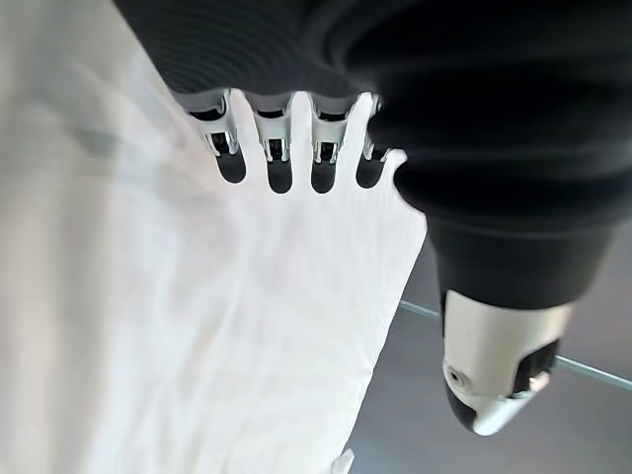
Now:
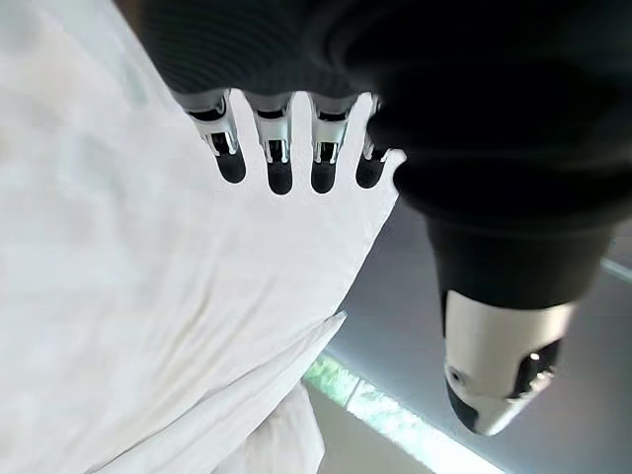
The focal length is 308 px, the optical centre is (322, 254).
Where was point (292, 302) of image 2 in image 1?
[296, 460]
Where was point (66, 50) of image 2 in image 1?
[159, 352]
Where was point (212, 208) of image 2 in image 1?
[234, 406]
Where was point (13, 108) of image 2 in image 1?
[119, 402]
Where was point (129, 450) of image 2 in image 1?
out of view
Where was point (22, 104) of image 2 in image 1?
[125, 397]
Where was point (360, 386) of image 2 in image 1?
out of view
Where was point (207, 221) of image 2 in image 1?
[229, 418]
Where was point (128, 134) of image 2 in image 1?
[185, 383]
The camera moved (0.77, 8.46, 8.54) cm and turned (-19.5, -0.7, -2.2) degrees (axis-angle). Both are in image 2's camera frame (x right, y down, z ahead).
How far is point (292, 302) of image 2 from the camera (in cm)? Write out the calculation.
Same point in image 1: (296, 460)
Lens distortion: small
Corrected for the turn = (296, 460) rotated by (19.5, 0.7, 2.2) degrees = (298, 331)
Parallax in y = 331 - 302 = 29 px
Pixels from centre = 331 - 254 = 77 px
Depth = (focal length * move down - pixels from centre * move ahead) / parallax = (308 * 8.46 - 77 * 8.54) / 29 = (2605.68 - 657.58) / 29 = 1948.1 / 29 = 67.2 cm
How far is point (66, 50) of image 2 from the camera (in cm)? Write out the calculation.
Same point in image 1: (159, 352)
Lens distortion: small
Corrected for the turn = (159, 352) rotated by (19.5, 0.7, 2.2) degrees = (169, 238)
Parallax in y = 238 - 50 = 188 px
Pixels from centre = 238 - 254 = -16 px
Depth = (focal length * move down - pixels from centre * move ahead) / parallax = (308 * 8.46 - (-16) * 8.54) / 188 = (2605.68 - (-136.64)) / 188 = 2742.32 / 188 = 14.6 cm
